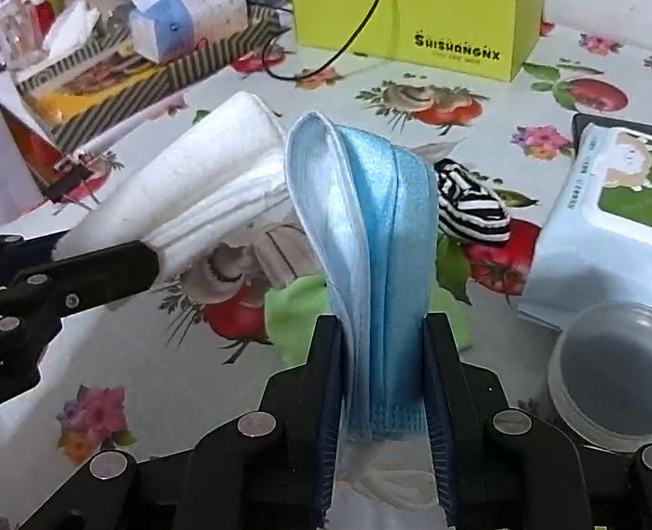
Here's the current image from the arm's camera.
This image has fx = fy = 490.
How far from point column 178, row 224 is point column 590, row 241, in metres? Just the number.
0.192
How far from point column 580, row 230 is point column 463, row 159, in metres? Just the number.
0.156
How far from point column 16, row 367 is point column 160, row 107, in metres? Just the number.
0.449
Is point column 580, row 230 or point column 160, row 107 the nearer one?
point column 580, row 230
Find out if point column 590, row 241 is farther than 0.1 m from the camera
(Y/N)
Y
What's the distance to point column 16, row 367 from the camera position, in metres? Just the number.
0.108
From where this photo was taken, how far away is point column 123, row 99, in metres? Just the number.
0.475
